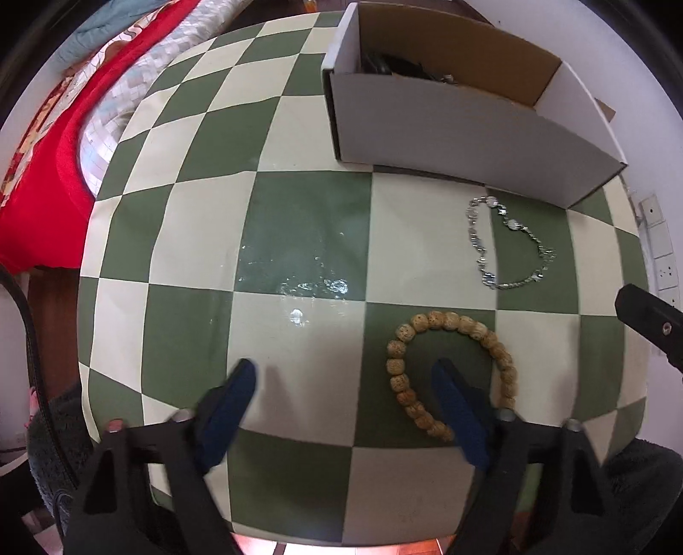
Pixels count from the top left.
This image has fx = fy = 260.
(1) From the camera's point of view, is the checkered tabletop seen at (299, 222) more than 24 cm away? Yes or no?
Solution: No.
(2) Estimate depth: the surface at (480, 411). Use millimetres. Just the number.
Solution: 73
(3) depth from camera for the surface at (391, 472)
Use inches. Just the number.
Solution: 4.8
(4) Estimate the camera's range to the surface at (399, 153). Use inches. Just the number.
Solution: 5.2
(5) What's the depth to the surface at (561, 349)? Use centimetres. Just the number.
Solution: 12.5
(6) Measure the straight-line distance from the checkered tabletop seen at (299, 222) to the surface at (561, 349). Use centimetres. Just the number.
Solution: 18.9
